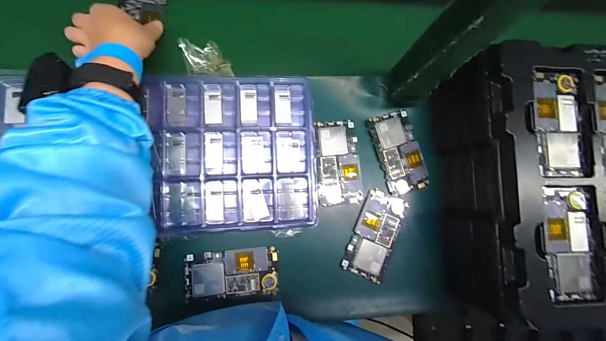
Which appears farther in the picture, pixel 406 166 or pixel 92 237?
pixel 406 166

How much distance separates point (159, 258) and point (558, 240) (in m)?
0.493

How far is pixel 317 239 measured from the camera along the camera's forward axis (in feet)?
1.311

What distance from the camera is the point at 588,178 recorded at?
1.068 feet

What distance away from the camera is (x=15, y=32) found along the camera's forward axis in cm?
65.4

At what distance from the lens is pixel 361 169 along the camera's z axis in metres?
0.416

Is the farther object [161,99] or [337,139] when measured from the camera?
[337,139]

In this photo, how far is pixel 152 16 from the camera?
41.1cm

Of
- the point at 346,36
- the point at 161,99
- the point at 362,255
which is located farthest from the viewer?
the point at 346,36

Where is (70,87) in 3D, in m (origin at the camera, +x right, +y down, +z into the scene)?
(-0.224, -0.080, 0.265)

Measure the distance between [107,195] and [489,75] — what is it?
0.423 meters

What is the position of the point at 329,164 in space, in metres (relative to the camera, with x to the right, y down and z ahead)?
(0.039, -0.008, 0.409)

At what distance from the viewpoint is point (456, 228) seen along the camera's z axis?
1.298ft

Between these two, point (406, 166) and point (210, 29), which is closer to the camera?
point (406, 166)

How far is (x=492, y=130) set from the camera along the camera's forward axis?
1.076 feet

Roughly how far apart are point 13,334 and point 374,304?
37.4cm

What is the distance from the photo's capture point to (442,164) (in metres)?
0.428

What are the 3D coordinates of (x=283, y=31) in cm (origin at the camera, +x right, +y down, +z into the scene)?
(-4.2, -30.9, 61.4)

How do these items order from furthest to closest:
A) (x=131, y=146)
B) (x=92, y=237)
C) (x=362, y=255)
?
(x=362, y=255) → (x=131, y=146) → (x=92, y=237)

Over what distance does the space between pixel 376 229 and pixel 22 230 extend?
37.5 cm

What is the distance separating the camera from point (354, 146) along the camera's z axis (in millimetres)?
417

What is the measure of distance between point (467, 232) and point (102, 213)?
413 millimetres

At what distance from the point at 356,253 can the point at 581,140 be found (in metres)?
0.307
